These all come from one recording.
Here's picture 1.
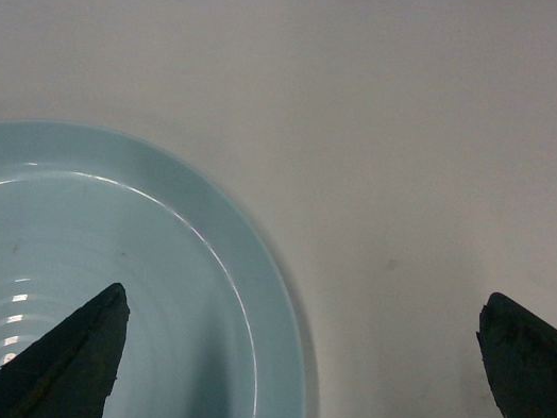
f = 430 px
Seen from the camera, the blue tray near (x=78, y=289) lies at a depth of 146mm.
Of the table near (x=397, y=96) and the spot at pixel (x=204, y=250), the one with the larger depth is the table near (x=397, y=96).
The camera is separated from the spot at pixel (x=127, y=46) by 195mm.
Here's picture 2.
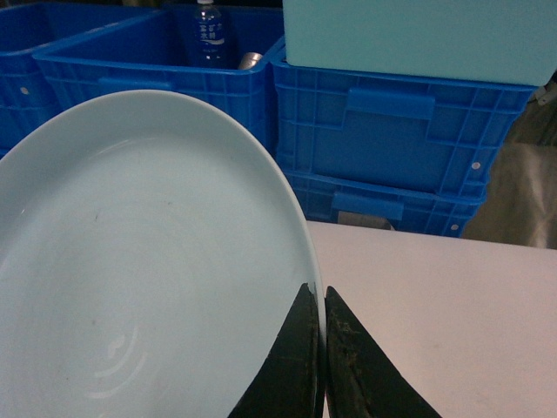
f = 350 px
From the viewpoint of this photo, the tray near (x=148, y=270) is 131mm away.
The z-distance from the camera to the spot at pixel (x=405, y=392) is 64mm.
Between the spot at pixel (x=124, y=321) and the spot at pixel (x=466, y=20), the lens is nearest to the spot at pixel (x=124, y=321).
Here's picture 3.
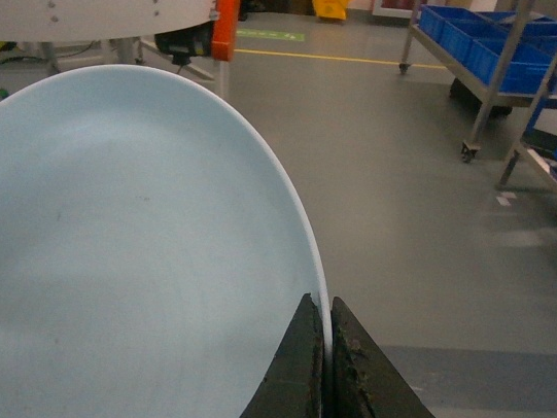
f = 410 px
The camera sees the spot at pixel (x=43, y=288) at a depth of 138mm.
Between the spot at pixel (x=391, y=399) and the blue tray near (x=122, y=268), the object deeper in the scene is the blue tray near (x=122, y=268).
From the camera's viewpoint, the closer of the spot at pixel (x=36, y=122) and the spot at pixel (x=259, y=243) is the spot at pixel (x=259, y=243).
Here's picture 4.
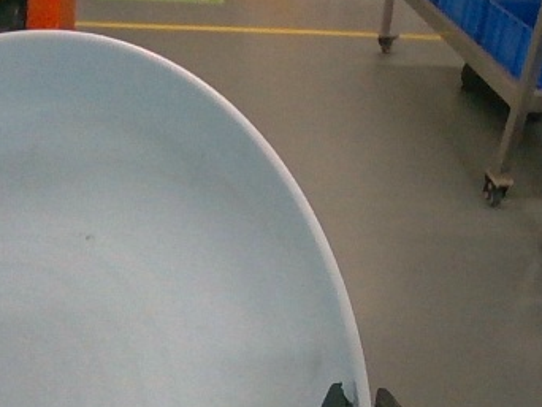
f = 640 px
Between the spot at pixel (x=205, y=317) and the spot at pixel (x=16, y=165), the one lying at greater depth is the spot at pixel (x=16, y=165).
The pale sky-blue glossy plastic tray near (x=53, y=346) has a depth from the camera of 134mm.
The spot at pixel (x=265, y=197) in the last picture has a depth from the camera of 115mm.
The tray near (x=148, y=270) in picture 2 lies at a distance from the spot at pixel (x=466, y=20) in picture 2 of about 400mm.
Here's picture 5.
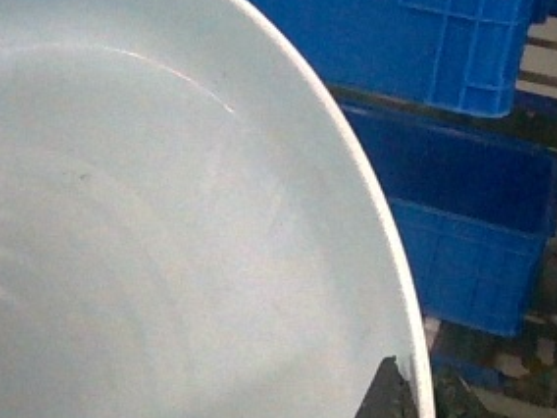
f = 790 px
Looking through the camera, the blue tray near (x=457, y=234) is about 1053mm away.
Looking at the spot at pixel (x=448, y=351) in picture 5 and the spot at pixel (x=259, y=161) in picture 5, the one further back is the spot at pixel (x=448, y=351) in picture 5.
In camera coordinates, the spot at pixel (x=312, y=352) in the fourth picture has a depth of 94mm.
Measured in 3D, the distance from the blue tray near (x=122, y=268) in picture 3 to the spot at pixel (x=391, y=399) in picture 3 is 95mm.
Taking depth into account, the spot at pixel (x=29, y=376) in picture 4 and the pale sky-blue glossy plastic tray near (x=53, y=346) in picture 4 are 8mm apart.
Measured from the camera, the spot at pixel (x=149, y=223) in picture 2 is 135mm away.
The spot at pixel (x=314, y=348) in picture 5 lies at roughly 113mm from the camera.
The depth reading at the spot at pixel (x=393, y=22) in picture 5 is 664mm.
